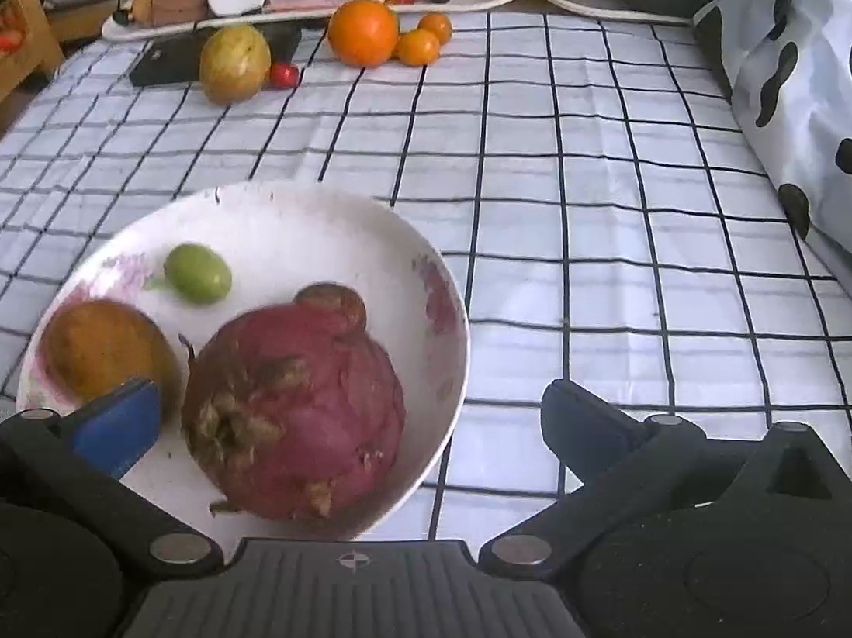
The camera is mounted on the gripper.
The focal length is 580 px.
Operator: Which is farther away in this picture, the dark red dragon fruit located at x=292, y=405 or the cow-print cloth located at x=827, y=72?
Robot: The cow-print cloth.
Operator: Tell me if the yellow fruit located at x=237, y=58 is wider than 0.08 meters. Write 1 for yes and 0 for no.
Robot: 0
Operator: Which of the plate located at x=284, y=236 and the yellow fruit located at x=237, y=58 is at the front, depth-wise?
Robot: The plate.
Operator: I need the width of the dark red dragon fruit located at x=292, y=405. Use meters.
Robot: 0.069 meters.
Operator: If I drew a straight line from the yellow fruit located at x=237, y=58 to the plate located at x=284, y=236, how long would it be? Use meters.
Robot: 0.161 meters.
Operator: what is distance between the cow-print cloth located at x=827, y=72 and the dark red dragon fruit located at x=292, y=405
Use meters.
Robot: 0.359 meters.
